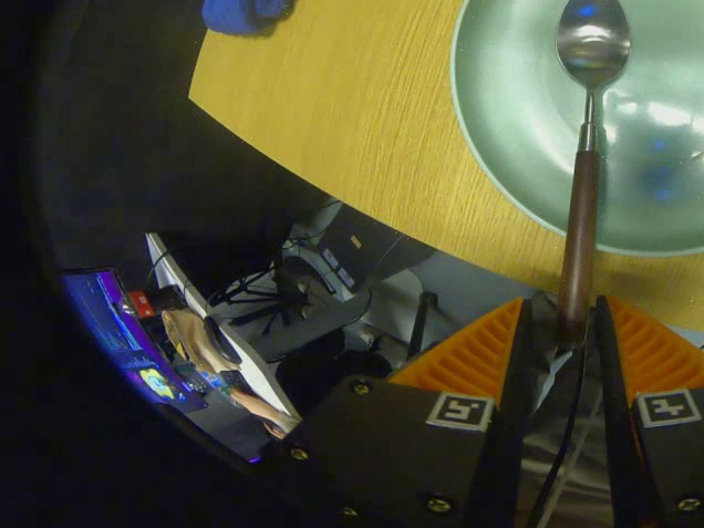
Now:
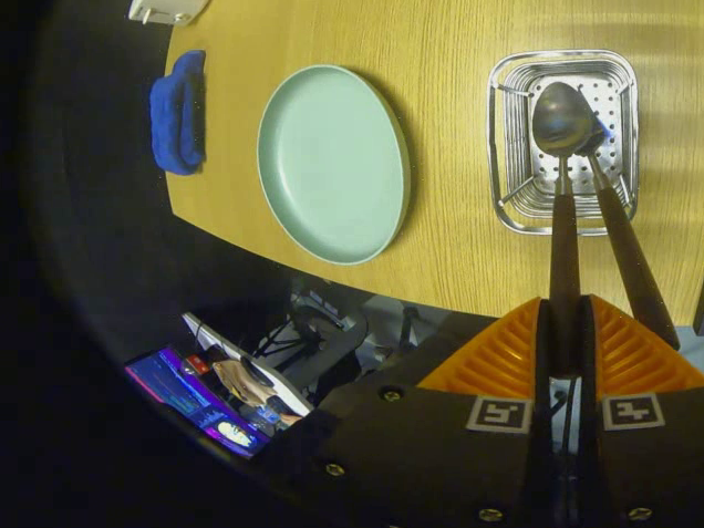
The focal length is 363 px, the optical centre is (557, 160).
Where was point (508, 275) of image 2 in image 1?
out of view
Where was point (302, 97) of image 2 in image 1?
out of view
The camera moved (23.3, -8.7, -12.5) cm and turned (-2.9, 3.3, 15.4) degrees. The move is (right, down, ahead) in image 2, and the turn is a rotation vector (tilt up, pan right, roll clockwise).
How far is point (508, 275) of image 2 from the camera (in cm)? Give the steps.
Same point in image 1: out of view, so can't triangulate
Estimated depth ≈ 30.3 cm
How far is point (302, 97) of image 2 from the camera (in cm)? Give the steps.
Same point in image 1: out of view, so can't triangulate
Estimated depth ≈ 30.2 cm
